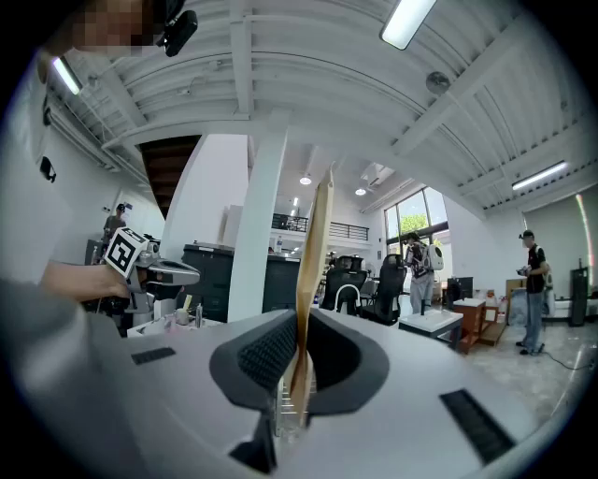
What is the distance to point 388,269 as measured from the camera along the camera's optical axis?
1453mm

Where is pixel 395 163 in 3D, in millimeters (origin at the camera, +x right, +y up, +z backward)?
(1271, 1022, -1549)

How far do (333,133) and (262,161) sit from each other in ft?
2.994

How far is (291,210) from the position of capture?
7.214m

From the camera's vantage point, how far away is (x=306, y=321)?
97 mm

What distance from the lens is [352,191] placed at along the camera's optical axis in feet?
23.385

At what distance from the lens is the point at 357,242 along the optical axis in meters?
7.269

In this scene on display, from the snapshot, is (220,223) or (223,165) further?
(220,223)

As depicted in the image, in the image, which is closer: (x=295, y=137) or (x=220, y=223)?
(x=295, y=137)

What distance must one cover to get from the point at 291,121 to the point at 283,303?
1.878 m

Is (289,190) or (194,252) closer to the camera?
(194,252)

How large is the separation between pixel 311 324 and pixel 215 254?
1.307 metres

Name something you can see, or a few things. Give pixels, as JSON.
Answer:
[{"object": "packet", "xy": [314, 253]}]

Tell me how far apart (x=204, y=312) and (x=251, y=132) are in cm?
194.4

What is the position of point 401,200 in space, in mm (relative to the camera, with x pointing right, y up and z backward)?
(4590, 1775, -5546)

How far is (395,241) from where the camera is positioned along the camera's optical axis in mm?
5735

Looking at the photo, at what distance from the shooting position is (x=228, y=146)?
1897 millimetres

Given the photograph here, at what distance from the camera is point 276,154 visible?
113.1 centimetres
